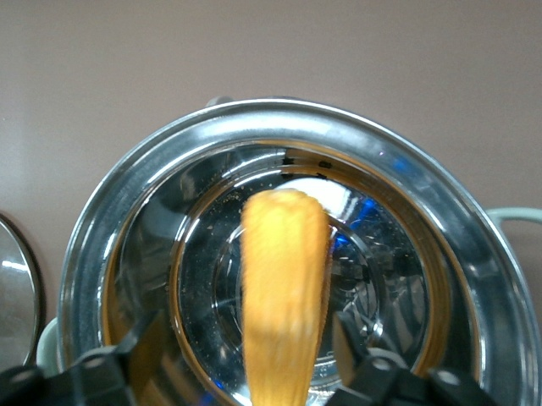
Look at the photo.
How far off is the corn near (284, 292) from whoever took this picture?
Depth: 17.4 cm.
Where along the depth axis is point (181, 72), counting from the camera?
32.2 cm from the camera.
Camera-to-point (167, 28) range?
About 32.7 cm.
